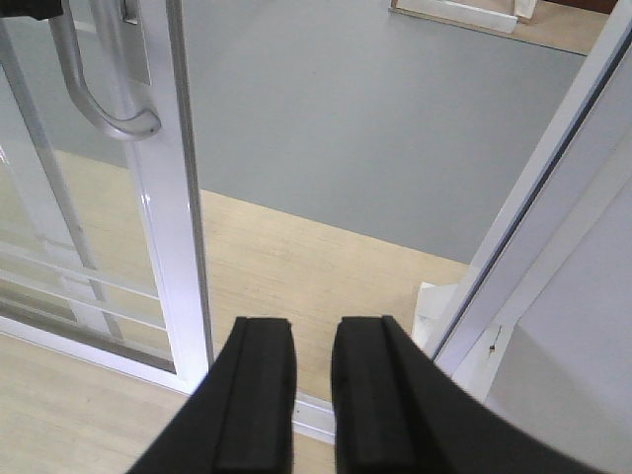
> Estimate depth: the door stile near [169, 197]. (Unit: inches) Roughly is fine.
About 24 inches from the camera.
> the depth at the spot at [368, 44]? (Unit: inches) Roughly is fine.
About 90 inches.
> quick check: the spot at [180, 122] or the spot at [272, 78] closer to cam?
Pretty sure it's the spot at [180, 122].
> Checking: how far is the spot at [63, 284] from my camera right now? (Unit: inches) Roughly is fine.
I'd estimate 36 inches.
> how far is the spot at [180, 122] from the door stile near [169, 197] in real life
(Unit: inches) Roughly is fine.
Around 5 inches.
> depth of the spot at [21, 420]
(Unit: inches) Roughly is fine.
Roughly 40 inches.
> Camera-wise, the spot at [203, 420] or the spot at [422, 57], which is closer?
Should be the spot at [203, 420].
